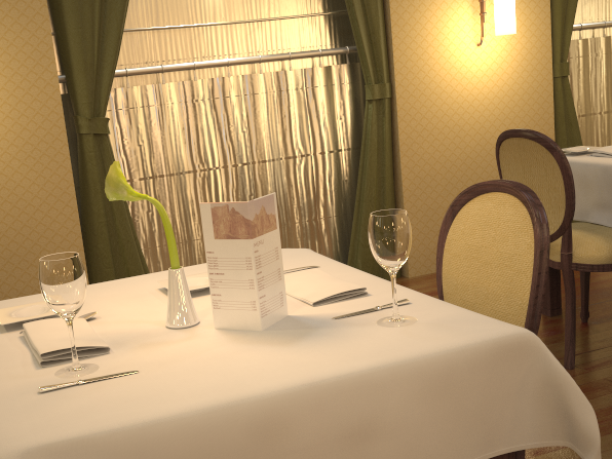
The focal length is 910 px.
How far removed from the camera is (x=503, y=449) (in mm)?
1779

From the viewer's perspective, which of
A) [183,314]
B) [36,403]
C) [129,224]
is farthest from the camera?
[129,224]

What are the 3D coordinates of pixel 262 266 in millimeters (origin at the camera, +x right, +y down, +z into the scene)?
(-91, 77, 1896)

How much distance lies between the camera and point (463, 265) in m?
2.40

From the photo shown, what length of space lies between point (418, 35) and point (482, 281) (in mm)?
3081

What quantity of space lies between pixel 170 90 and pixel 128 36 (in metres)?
0.35

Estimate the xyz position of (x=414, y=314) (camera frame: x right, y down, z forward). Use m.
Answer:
(0.23, 0.18, 1.91)

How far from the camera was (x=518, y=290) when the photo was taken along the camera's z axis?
7.22ft

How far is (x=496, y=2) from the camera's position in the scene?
502 cm

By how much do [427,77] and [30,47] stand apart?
2.19 metres

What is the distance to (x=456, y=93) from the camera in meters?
5.31

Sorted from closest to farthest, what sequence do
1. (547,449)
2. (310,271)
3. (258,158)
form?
(310,271) < (547,449) < (258,158)

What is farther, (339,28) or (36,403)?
(339,28)

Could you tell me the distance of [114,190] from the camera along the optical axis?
6.31ft

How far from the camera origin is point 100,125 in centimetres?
451

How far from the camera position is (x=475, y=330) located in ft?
5.81

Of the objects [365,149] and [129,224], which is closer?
[129,224]

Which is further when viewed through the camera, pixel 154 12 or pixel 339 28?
pixel 339 28

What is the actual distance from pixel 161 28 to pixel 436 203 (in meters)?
1.86

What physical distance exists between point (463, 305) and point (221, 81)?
9.29ft

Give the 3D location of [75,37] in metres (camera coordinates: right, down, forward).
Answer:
(-1.11, -0.93, 4.40)

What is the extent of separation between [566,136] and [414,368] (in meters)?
4.36

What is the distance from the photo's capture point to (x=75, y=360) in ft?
5.69
